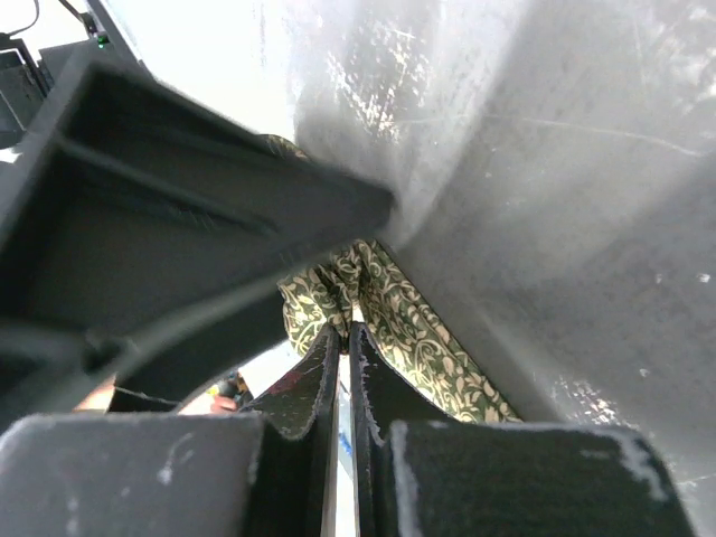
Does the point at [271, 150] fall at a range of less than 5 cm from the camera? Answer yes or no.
no
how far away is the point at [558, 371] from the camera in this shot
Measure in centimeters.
9.8 cm
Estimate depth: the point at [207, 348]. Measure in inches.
6.7 in
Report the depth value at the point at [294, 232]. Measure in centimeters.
10.8 cm
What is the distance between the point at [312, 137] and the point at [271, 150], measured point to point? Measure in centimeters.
4.2 cm
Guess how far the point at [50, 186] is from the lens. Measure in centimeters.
9.0 cm
